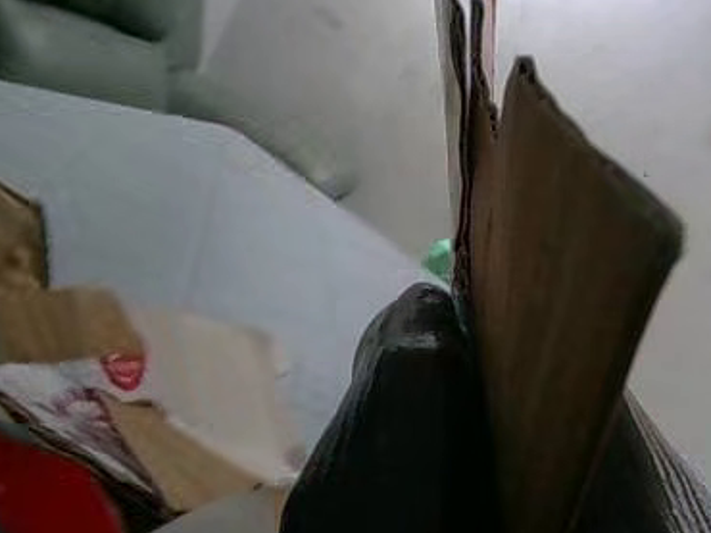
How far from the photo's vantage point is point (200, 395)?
34.5 centimetres

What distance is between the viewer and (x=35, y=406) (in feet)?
0.886

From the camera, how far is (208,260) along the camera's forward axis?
1.815 feet

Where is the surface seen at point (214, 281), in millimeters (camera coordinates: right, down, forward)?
(-93, 10, 522)

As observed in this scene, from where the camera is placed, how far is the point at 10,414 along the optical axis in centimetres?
25.9

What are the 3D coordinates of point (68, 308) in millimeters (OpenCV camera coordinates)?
(-122, 18, 339)

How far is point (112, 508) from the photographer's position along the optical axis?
0.232m

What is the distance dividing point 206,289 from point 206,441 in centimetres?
19.7

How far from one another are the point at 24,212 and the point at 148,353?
12.6cm

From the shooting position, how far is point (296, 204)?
82.6cm

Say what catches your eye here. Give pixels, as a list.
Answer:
- cardboard [550, 270]

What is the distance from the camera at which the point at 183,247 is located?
55.2 centimetres

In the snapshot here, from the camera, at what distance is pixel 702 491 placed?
0.068 m
